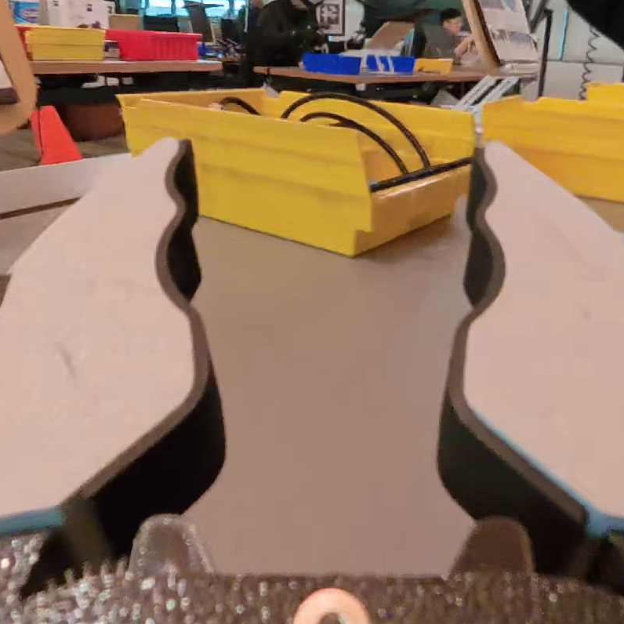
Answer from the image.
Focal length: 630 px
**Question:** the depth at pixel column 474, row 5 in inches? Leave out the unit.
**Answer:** 44.7

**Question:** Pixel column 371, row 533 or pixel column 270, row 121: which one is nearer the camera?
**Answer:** pixel column 371, row 533

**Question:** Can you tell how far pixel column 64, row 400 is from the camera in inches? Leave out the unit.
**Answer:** 3.0

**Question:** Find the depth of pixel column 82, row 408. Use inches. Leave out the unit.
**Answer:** 3.0

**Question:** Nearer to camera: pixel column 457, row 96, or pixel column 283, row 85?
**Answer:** pixel column 283, row 85

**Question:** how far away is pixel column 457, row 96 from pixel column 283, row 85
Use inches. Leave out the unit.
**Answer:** 57.4

